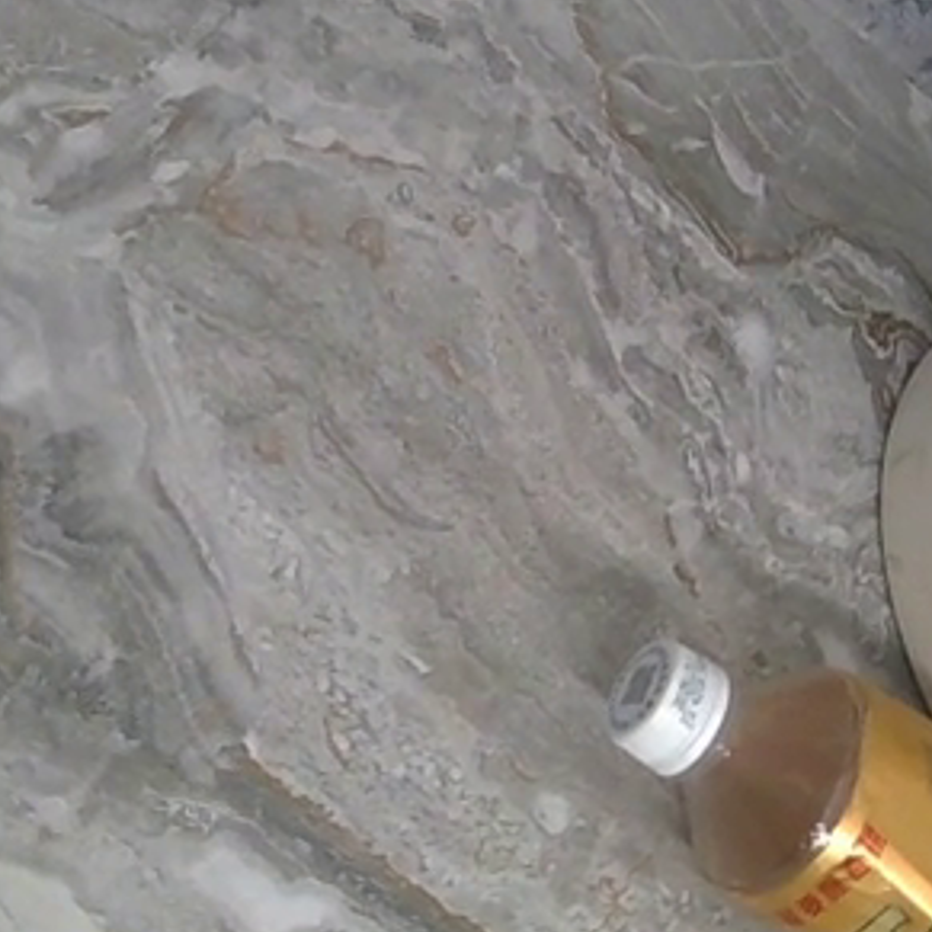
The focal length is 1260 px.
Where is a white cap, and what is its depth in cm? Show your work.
Location: (667, 703)
Edges: (635, 754), (701, 655)
Size in the image = sqrt((701 - 635)^2 + (754 - 655)^2) = 119 px
Physical size: about 2.9 cm
Distance = focal length * physical size / size in the image = 1260 * 2.9 / 119 = 30.7 cm
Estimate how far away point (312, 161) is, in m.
0.38
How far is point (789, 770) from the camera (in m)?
0.31
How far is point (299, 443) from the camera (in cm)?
34.2
